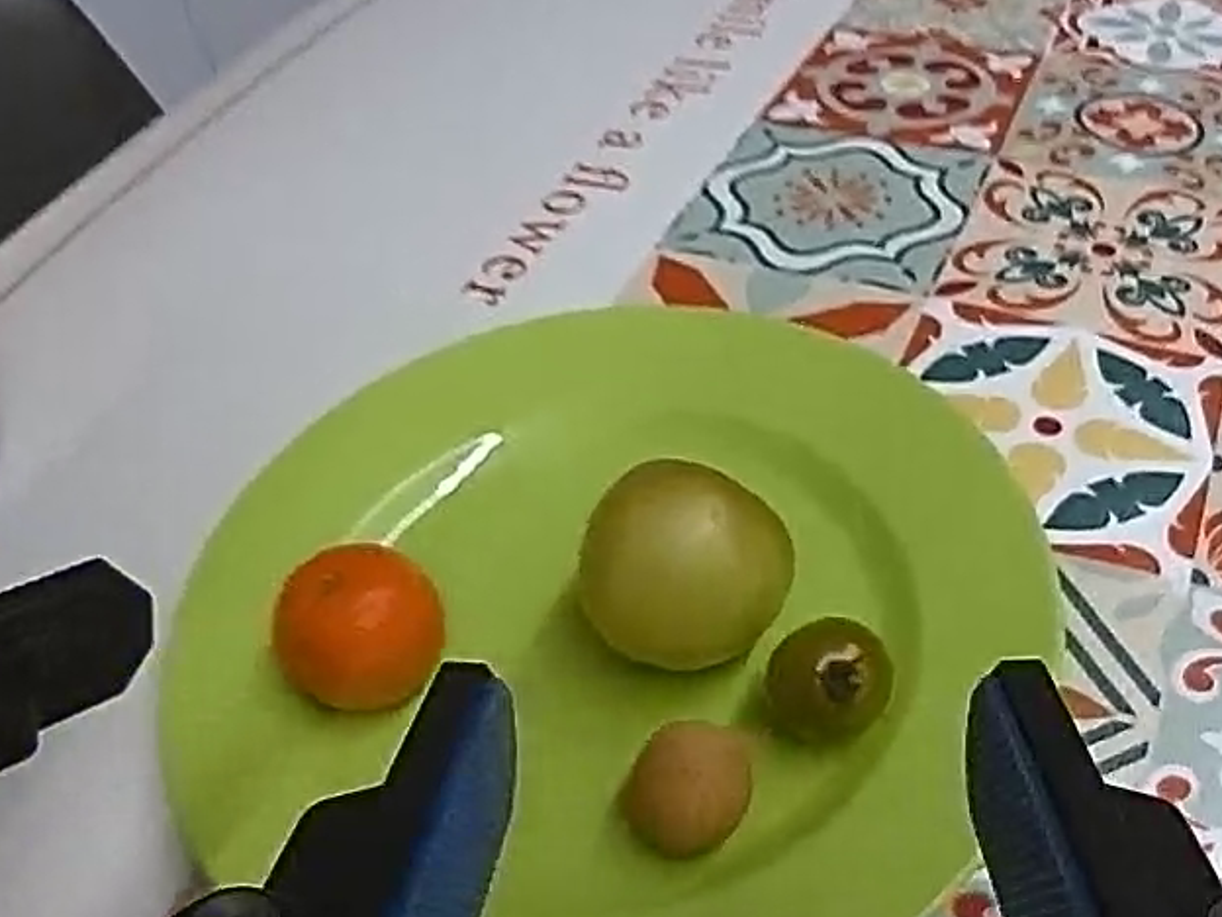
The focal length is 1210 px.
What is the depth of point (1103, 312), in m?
0.380
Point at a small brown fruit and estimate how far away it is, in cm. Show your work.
Location: (686, 788)
Edge pixels: (633, 765), (746, 814)
Size in pixels = √((746 - 633)² + (814 - 765)²) = 123 px
Physical size ≈ 2.6 cm
Depth = focal length × physical size / size in pixels = 1210 × 2.6 / 123 = 25.6 cm
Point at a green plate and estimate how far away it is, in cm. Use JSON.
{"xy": [463, 488], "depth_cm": 33.4}
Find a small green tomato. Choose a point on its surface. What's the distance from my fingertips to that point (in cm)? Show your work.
Where the fingertips would meet: pixel (751, 700), depth ≈ 12.9 cm
Small green tomato: pixel (833, 676), depth ≈ 25.2 cm
Ahead = object depth - fingertip depth = 25.2 - 12.9 = 12.3 cm
Right of the fingertips ≈ 1.9 cm
Down from the fingertips ≈ 3.0 cm
Distance = √(ahead² + right² + down²) = √(12.3² + 1.9² + 3.0²) = 12.8 cm
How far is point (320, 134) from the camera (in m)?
0.517
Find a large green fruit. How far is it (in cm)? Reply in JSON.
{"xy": [686, 563], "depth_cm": 26.1}
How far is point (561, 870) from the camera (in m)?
0.246
